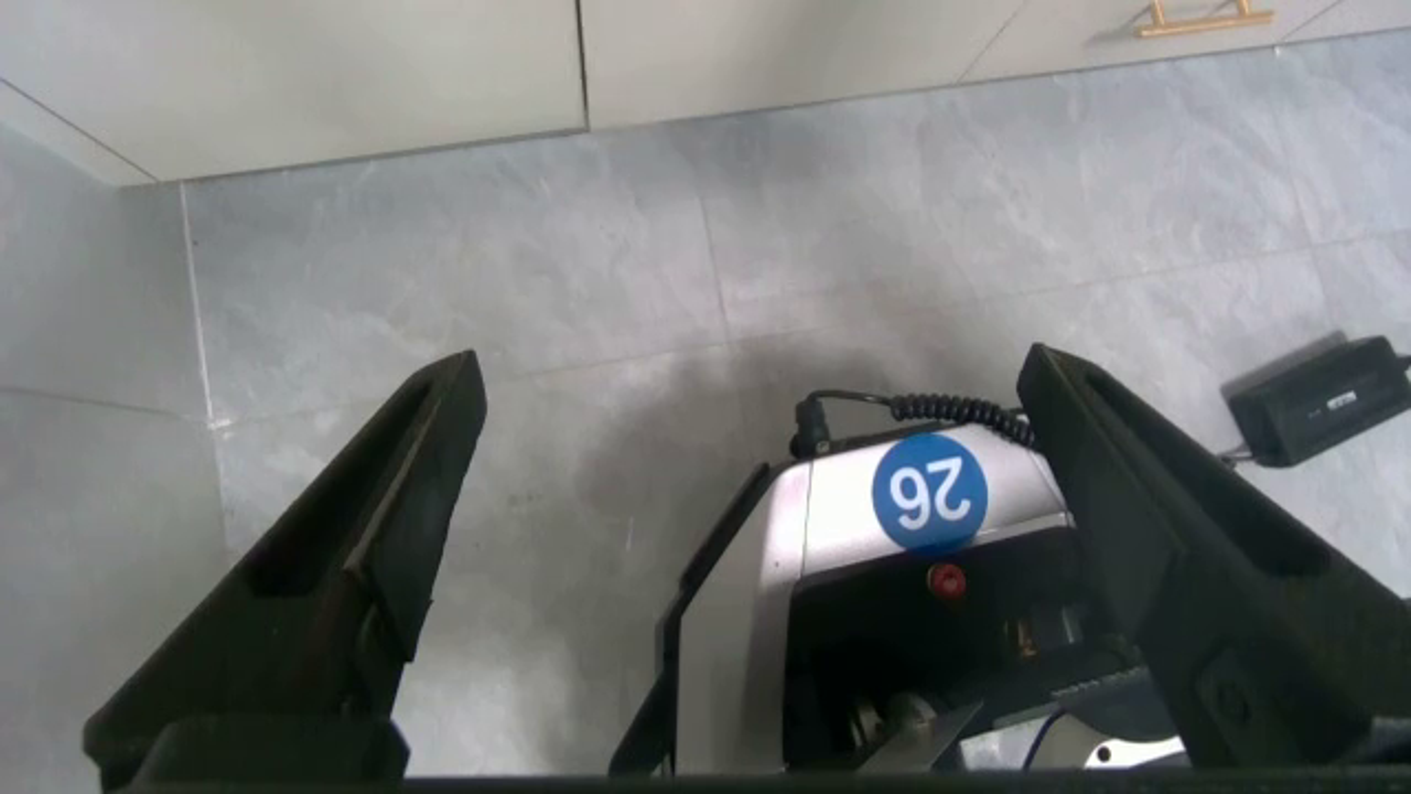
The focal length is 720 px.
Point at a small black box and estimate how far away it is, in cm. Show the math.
Location: (1319, 398)
Endpoints: (1306, 362), (1344, 439)
Size in pixels = √((1344 − 1306)² + (439 − 362)²) = 86 px
Actual size ≈ 10.3 cm
Distance from the camera = focal length × actual size ÷ size in pixels = 720 × 10.3 ÷ 86 = 86.2 cm
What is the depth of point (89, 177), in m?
0.631
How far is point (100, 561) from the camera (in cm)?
57.7
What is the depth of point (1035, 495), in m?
0.592
